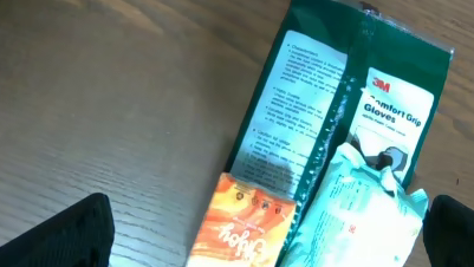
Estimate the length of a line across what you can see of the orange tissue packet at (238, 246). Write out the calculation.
True size: about 5.0 cm
Opposite edges: (198, 231), (275, 260)
Size in the image = sqrt((275 - 198)^2 + (260 - 231)^2) = 82 px
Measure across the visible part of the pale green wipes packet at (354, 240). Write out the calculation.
True size: about 7.2 cm
Opposite edges: (305, 216), (402, 264)
Size in the image = sqrt((402 - 305)^2 + (264 - 216)^2) = 108 px
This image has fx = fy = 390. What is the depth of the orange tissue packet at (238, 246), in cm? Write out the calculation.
Distance from the camera = focal length * true size / size in the image = 390 * 5.0 / 82 = 23.8 cm
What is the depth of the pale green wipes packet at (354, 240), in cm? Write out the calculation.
Distance from the camera = focal length * true size / size in the image = 390 * 7.2 / 108 = 26.0 cm
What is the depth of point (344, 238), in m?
0.246
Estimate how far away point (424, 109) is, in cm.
30.0
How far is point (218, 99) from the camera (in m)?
0.281
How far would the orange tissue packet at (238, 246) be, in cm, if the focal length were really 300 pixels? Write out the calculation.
Distance from the camera = focal length * true size / size in the image = 300 * 5.0 / 82 = 18.3 cm
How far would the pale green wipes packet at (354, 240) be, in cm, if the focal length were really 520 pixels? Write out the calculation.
Distance from the camera = focal length * true size / size in the image = 520 * 7.2 / 108 = 34.7 cm
